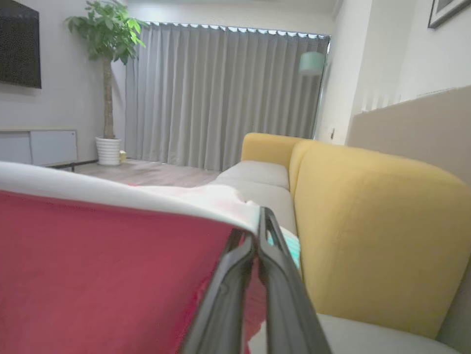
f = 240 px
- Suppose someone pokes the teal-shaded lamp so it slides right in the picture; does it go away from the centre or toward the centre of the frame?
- Away from the centre
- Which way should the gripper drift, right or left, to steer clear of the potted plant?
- Right
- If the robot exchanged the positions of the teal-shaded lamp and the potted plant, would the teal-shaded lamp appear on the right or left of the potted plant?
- Left
